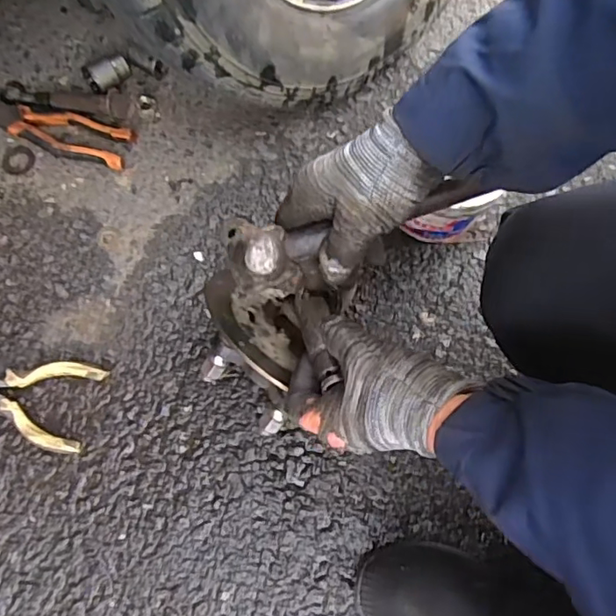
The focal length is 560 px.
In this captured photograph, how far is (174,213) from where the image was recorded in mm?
623

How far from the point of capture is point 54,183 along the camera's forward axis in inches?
24.89

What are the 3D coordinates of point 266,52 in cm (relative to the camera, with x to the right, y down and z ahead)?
(-3.6, -22.4, 48.8)

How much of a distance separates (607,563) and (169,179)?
1.802 ft

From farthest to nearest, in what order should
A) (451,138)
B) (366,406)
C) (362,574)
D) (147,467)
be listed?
(147,467)
(362,574)
(366,406)
(451,138)

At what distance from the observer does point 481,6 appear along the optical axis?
0.714m

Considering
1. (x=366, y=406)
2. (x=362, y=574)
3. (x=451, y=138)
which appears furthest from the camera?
(x=362, y=574)

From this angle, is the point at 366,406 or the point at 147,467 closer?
the point at 366,406

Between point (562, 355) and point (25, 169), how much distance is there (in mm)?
586

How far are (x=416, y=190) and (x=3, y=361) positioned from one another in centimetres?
46.4

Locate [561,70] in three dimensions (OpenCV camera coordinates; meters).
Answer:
(0.127, -0.119, 0.273)

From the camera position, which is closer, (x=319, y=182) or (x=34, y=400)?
(x=319, y=182)

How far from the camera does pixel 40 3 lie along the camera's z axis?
697 mm

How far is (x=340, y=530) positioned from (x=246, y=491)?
0.097m

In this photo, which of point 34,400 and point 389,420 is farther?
point 34,400

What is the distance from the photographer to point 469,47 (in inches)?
12.25

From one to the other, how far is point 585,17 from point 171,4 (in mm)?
294

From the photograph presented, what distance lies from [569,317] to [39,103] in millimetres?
602

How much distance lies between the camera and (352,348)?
14.23 inches

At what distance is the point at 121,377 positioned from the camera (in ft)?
1.900

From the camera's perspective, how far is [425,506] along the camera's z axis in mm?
537

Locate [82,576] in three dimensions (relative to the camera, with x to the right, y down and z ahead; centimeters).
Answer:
(-20.7, 24.8, 53.6)

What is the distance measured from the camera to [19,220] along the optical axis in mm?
624
